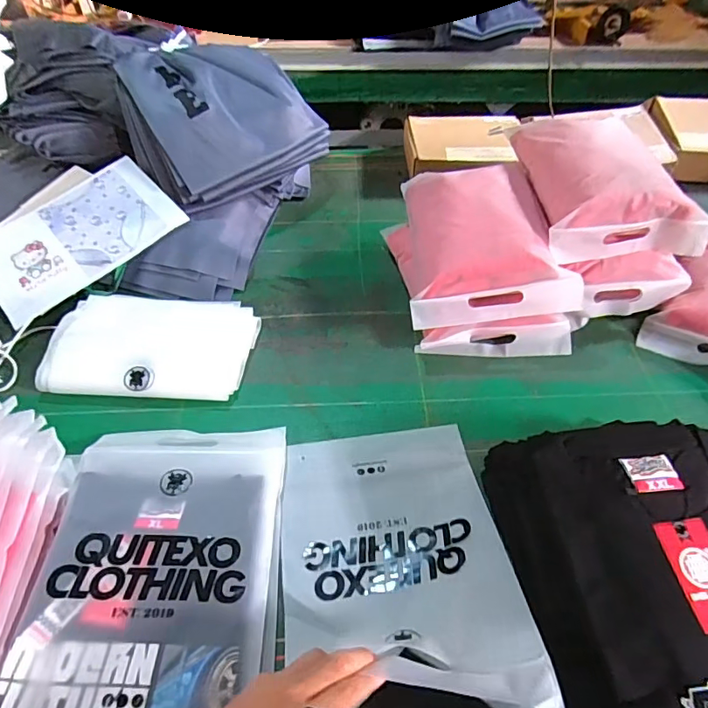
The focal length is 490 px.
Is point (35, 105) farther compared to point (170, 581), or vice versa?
point (35, 105)

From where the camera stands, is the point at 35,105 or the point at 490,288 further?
the point at 35,105

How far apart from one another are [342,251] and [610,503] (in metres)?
0.676

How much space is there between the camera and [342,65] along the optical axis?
185.3 cm

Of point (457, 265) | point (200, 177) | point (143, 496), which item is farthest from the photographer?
point (200, 177)

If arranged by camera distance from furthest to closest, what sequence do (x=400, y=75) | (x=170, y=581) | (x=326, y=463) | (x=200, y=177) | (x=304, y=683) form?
(x=400, y=75) → (x=200, y=177) → (x=326, y=463) → (x=170, y=581) → (x=304, y=683)

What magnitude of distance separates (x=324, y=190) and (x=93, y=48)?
51.0cm

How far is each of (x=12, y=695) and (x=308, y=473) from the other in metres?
0.353

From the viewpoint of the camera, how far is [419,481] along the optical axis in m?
0.639

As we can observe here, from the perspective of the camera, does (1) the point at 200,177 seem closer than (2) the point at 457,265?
No

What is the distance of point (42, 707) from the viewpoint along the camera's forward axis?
448 millimetres

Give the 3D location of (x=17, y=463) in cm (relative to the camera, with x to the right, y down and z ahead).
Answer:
(-34.4, 11.2, 50.5)

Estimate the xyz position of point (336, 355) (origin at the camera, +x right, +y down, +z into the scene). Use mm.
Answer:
(-28, 2, 786)

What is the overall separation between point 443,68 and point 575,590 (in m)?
1.904

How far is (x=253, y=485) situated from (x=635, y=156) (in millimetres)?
763

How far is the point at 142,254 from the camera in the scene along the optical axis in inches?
34.66

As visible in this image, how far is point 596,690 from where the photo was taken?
42.0cm

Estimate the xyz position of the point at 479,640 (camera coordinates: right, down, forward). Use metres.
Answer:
(0.118, 0.270, 0.466)

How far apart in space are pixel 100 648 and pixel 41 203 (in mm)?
810

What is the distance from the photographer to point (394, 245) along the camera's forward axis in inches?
36.73

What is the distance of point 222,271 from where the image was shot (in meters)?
0.876

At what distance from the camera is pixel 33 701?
451 mm

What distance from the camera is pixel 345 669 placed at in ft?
1.272
